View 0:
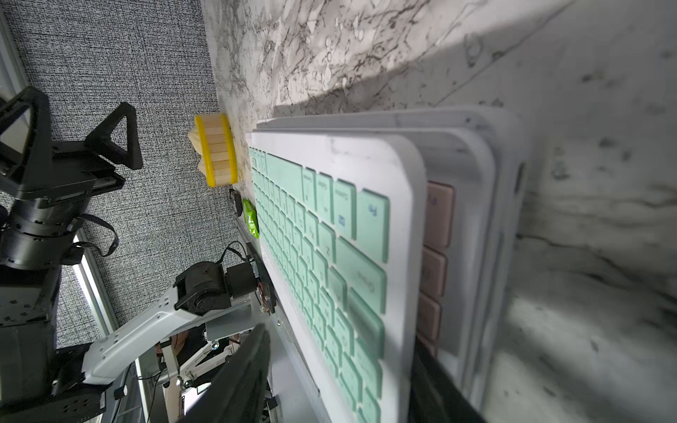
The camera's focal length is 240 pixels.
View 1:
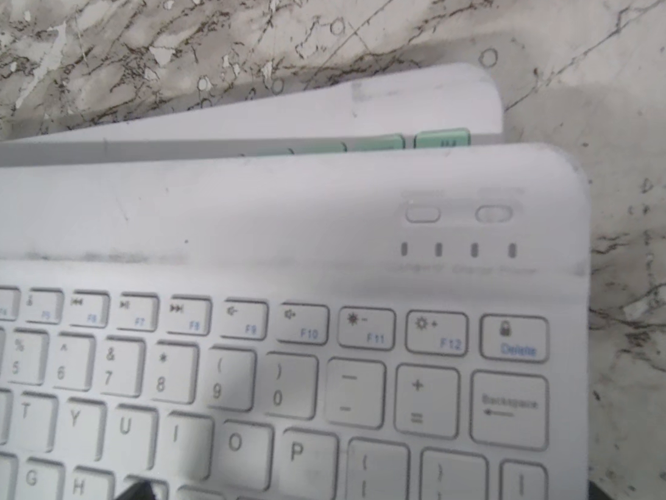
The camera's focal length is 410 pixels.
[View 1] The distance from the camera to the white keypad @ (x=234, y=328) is 11.1 cm.
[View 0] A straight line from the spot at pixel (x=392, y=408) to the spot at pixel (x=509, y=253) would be 6.1 cm long.
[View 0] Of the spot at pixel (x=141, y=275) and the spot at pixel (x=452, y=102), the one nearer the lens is the spot at pixel (x=452, y=102).
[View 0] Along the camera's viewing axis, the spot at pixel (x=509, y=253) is 7.9 cm out.
